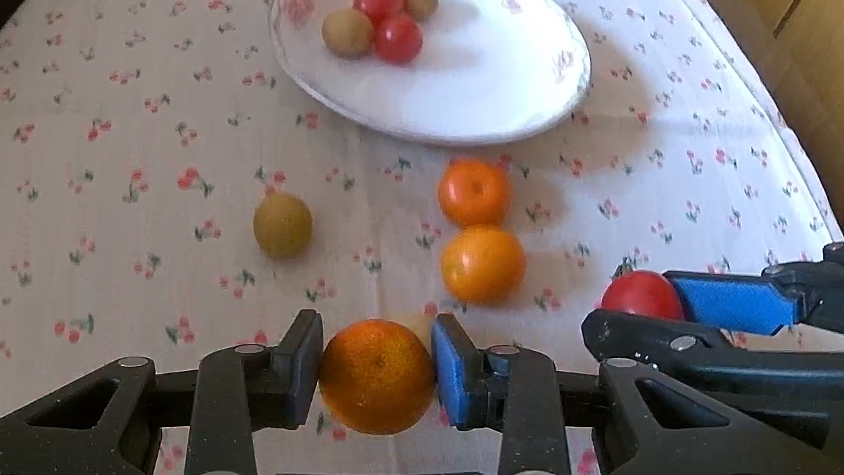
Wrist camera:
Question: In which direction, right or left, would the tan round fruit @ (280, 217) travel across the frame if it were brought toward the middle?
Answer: right

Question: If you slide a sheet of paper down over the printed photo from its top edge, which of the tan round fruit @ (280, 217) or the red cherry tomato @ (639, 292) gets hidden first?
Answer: the tan round fruit

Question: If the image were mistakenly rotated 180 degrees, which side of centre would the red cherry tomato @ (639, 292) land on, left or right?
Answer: left

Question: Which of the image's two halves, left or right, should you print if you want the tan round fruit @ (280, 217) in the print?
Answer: left

